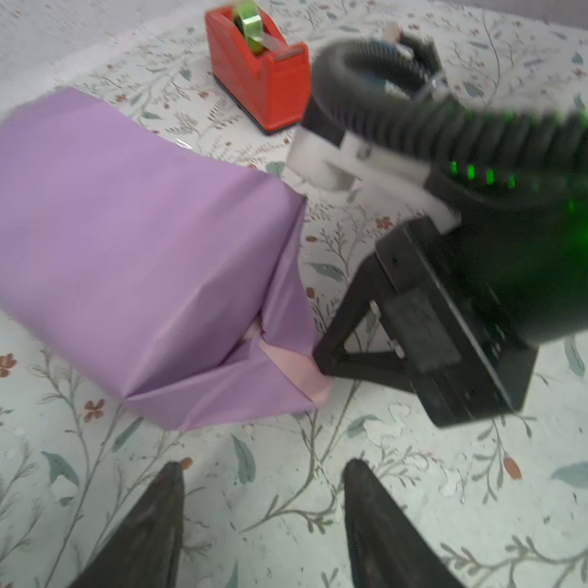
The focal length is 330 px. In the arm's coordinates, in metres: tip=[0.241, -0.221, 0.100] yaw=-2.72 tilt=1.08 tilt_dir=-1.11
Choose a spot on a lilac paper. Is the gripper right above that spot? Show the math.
Lilac paper: at (127, 241)
Spot straight below the gripper: (281, 507)
Offset right in the image ~ -0.073 m
Offset up in the image ~ 0.107 m
Image right, in the arm's axes = (cos(yaw), sin(yaw)) = (cos(-2.72), sin(-2.72)) = (-0.912, -0.409)
Image up, in the arm's axes = (-sin(yaw), cos(yaw)) = (0.409, -0.912)
Move = offset right * image right + offset up * image up = -0.073 * (-0.912, -0.409) + 0.107 * (0.409, -0.912) = (0.110, -0.068) m
Goal = tip + move = (0.241, -0.221) + (0.110, -0.068) = (0.351, -0.289) m
Distance to move = sqrt(0.110**2 + (-0.068)**2) = 0.129 m
Lined up (within 0.02 m)? 0.129 >= 0.02, so no
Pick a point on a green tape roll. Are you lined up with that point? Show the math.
Green tape roll: at (248, 21)
Spot straight below the gripper: (281, 507)
Offset right in the image ~ -0.016 m
Offset up in the image ~ 0.397 m
Image right, in the arm's axes = (cos(yaw), sin(yaw)) = (cos(-2.72), sin(-2.72)) = (-0.912, -0.409)
Image up, in the arm's axes = (-sin(yaw), cos(yaw)) = (0.409, -0.912)
Move = offset right * image right + offset up * image up = -0.016 * (-0.912, -0.409) + 0.397 * (0.409, -0.912) = (0.177, -0.356) m
Goal = tip + move = (0.241, -0.221) + (0.177, -0.356) = (0.418, -0.577) m
Distance to move = sqrt(0.177**2 + (-0.356)**2) = 0.398 m
Lined up (within 0.02 m)? 0.398 >= 0.02, so no
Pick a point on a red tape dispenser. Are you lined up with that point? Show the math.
Red tape dispenser: at (261, 68)
Spot straight below the gripper: (281, 507)
Offset right in the image ~ -0.004 m
Offset up in the image ~ 0.333 m
Image right, in the arm's axes = (cos(yaw), sin(yaw)) = (cos(-2.72), sin(-2.72)) = (-0.912, -0.409)
Image up, in the arm's axes = (-sin(yaw), cos(yaw)) = (0.409, -0.912)
Move = offset right * image right + offset up * image up = -0.004 * (-0.912, -0.409) + 0.333 * (0.409, -0.912) = (0.140, -0.302) m
Goal = tip + move = (0.241, -0.221) + (0.140, -0.302) = (0.381, -0.523) m
Distance to move = sqrt(0.140**2 + (-0.302)**2) = 0.333 m
Lined up (within 0.02 m)? 0.333 >= 0.02, so no
